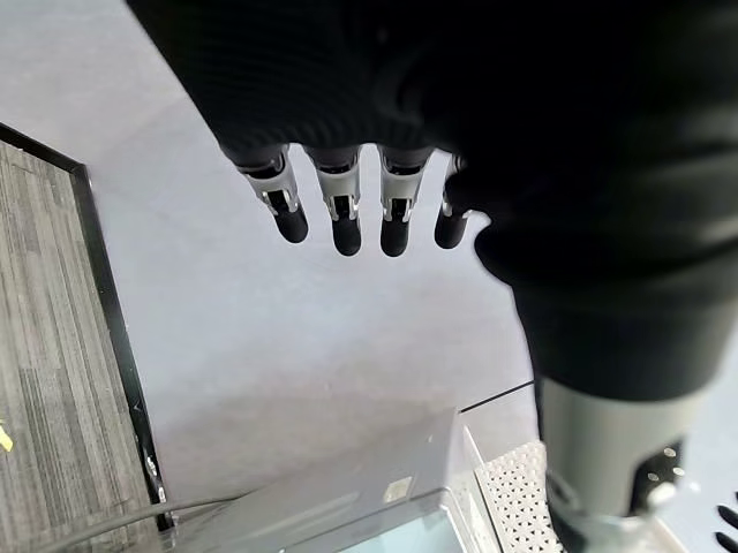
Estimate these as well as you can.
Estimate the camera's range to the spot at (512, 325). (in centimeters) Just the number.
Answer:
72.0
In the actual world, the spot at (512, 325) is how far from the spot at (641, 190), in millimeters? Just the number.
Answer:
714
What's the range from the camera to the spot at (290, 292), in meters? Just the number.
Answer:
0.796
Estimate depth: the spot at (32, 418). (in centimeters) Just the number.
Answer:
66.9
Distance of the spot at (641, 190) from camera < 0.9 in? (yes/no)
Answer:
No.
